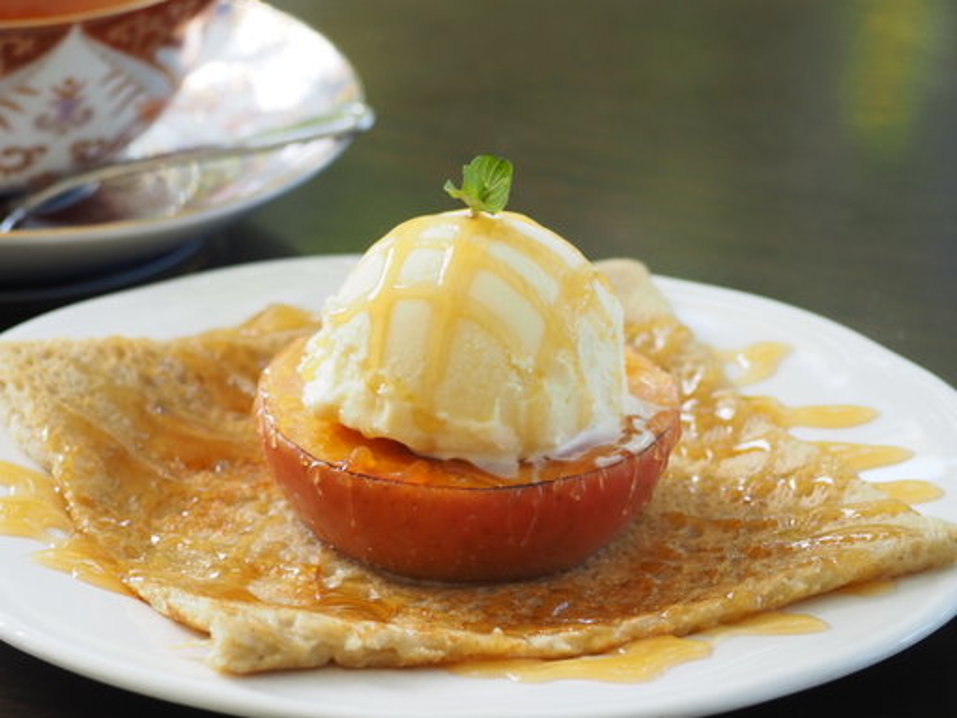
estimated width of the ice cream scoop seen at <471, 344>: 4.7 cm.
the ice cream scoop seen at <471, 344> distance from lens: 42.4 cm.
